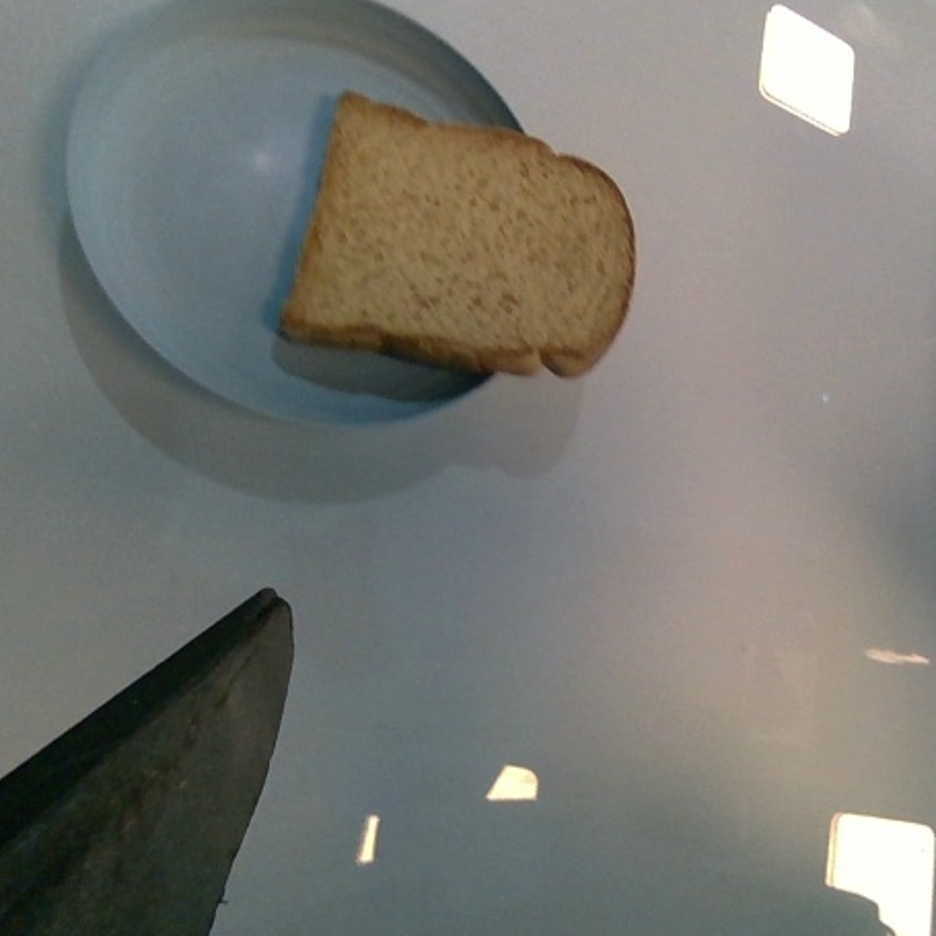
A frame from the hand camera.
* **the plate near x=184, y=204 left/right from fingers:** 157 millimetres to the left
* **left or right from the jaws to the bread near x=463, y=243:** left
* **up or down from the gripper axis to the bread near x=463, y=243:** down
